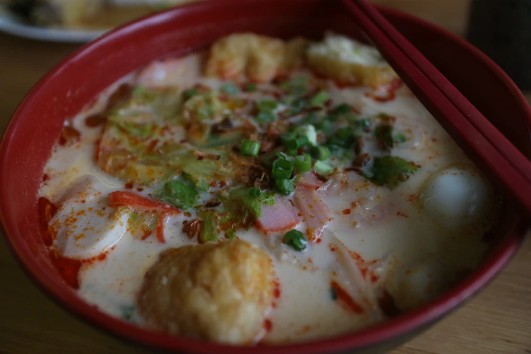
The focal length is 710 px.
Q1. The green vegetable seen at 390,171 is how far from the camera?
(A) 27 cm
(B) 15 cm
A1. A

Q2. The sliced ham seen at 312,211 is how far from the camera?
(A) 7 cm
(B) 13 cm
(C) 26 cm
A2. C

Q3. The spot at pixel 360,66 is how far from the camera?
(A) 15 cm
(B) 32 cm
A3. B

